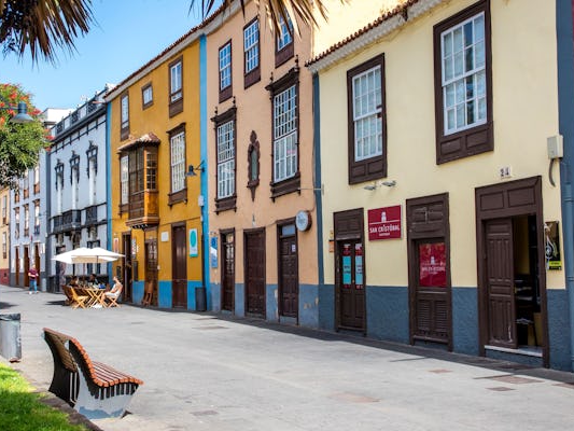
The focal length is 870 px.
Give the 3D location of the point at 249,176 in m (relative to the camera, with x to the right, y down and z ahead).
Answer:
(-1.02, -1.06, 23.31)

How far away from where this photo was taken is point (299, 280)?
65.5 feet

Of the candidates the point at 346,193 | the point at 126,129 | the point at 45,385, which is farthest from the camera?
the point at 126,129

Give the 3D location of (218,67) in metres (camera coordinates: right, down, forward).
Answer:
(-2.06, -4.42, 25.78)

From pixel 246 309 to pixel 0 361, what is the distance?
11147mm

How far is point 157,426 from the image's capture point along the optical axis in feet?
26.9

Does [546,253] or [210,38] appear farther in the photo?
[210,38]

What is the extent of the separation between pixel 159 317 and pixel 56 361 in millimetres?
14216

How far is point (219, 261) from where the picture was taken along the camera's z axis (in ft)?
83.4

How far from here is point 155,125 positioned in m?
30.5

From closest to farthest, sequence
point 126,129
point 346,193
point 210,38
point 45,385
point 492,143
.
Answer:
point 45,385 < point 492,143 < point 346,193 < point 210,38 < point 126,129

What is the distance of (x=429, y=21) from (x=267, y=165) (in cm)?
799

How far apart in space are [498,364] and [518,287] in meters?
1.43

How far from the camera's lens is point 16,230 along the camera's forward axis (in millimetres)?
53446

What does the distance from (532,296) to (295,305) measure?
7831mm

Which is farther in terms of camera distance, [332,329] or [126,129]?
[126,129]

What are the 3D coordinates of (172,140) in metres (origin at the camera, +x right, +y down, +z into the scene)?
(-3.83, -2.51, 28.96)

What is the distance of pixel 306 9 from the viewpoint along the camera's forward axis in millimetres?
7145

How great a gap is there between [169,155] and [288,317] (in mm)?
10270

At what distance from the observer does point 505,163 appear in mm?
12992

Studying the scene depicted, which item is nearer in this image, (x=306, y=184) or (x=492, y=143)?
(x=492, y=143)

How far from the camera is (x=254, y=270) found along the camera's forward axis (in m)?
23.2

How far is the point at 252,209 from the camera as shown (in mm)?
23064
